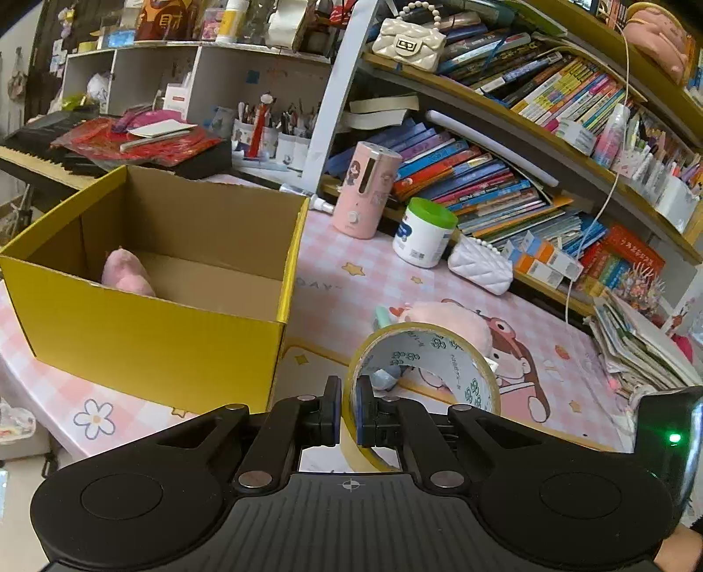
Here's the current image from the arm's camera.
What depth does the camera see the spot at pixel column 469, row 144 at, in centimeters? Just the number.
59.7

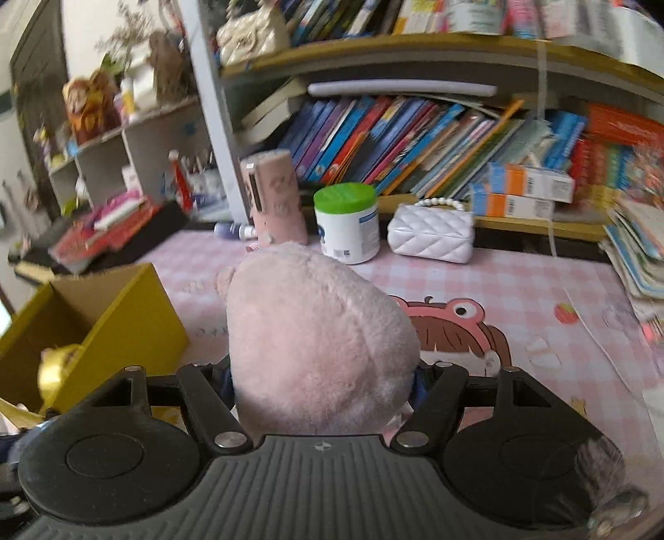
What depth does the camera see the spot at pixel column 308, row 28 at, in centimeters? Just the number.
39.7

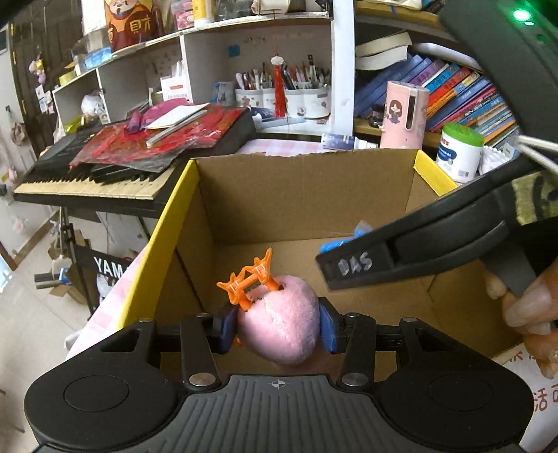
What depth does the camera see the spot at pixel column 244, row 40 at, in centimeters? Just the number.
66.5

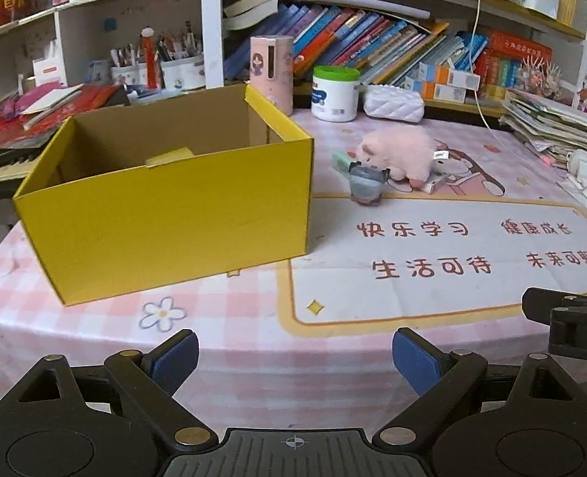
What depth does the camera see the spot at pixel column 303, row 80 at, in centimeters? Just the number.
75.9

